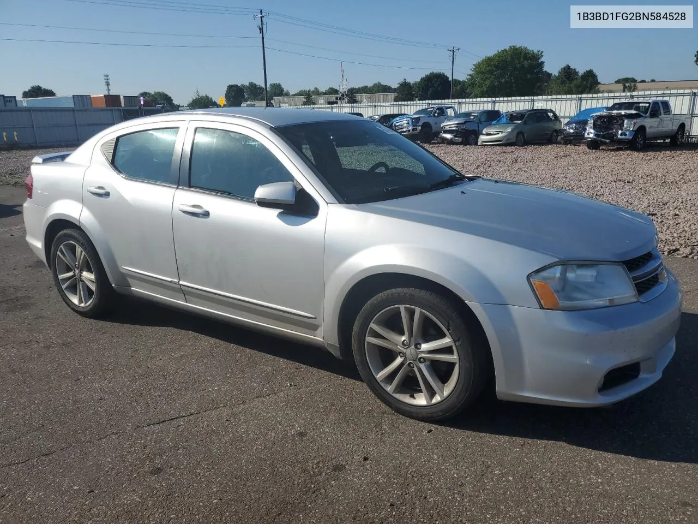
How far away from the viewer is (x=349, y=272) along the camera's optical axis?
3.17 m

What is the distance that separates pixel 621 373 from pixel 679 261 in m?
3.93

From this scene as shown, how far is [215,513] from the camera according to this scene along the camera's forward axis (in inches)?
96.7

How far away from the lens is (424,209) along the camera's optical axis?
3246 millimetres

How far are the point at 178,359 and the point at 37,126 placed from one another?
1372 inches

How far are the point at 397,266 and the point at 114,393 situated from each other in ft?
6.49

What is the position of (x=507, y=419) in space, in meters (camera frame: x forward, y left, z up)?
(3.13, -0.87, -0.86)

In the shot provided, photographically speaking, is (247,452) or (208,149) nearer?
(247,452)

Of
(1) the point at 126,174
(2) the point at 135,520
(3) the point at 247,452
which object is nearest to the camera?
(2) the point at 135,520

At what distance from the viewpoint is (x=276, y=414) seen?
3.26 m

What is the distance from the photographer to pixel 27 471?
110 inches

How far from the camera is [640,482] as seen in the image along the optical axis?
8.43 feet

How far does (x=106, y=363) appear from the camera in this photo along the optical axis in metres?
3.99

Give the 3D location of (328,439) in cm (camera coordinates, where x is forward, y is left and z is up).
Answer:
(299, 11, -93)

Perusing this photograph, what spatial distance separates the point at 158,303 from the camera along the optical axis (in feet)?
14.0

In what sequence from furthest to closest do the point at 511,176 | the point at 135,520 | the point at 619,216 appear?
the point at 511,176
the point at 619,216
the point at 135,520

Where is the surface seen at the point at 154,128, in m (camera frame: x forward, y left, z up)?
(4.27, 1.46, 1.00)

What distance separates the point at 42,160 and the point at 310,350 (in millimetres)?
3069

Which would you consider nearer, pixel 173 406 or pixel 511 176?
pixel 173 406

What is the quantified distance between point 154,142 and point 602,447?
3.54 meters

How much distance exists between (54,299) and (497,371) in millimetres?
4377

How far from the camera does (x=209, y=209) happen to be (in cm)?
372

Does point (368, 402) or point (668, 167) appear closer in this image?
point (368, 402)
